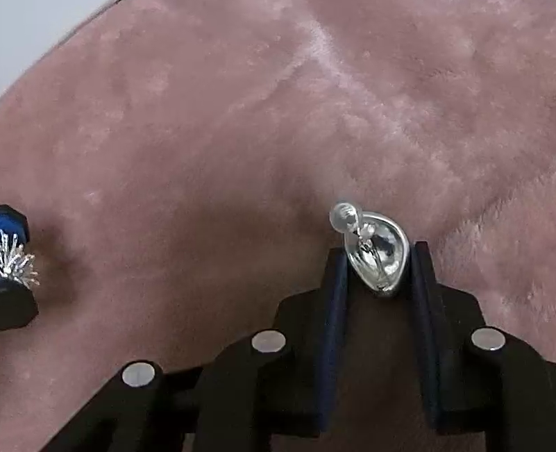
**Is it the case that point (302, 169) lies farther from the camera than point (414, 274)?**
yes

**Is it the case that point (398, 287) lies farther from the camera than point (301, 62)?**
no

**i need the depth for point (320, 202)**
approx. 12.9cm

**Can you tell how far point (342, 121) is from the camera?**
approx. 13.6cm

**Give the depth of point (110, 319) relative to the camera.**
approx. 13.0cm

